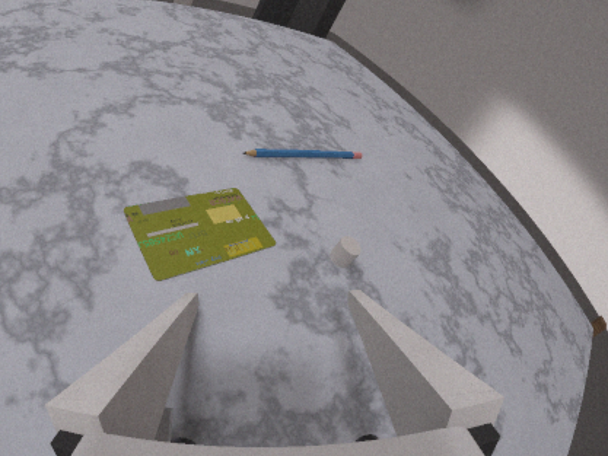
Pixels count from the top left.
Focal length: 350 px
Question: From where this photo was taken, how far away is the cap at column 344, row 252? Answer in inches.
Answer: Roughly 9.1 in from the viewpoint.

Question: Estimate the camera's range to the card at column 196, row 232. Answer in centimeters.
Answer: About 19.9 cm from the camera.

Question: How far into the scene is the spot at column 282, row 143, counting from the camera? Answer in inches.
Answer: Its depth is about 12.4 in.

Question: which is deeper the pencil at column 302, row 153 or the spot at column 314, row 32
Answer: I think the spot at column 314, row 32.

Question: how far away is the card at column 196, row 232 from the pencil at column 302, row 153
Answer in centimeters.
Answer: Approximately 14.4 cm.

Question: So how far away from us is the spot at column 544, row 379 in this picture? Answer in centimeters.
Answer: 27.4 cm, roughly.

